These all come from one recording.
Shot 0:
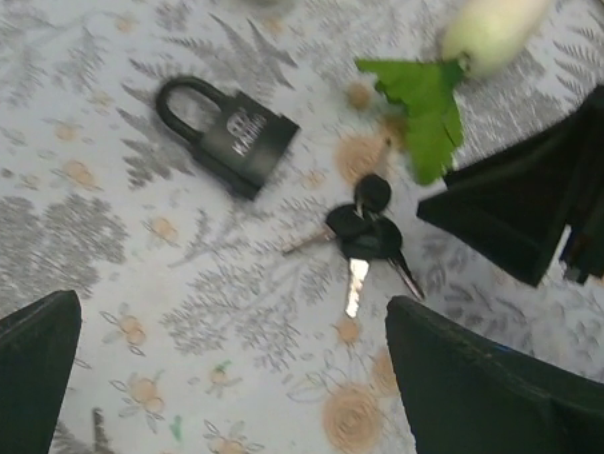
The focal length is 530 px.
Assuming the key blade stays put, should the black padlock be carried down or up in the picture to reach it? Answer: down
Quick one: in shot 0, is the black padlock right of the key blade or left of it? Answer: left
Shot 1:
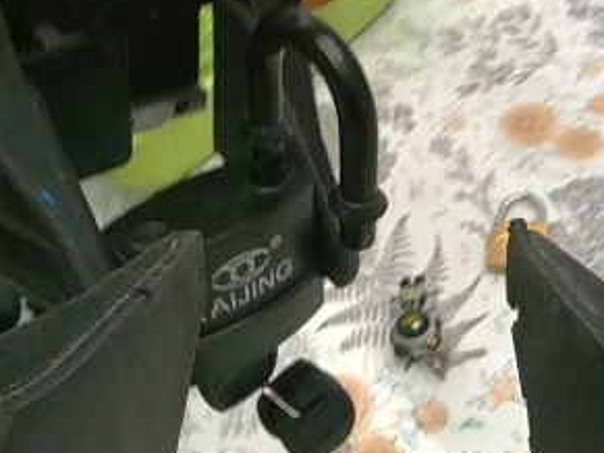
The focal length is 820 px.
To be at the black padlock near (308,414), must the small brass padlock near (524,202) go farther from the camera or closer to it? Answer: closer
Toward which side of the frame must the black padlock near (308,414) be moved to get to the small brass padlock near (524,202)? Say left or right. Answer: right
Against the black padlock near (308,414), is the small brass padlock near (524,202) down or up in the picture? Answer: up
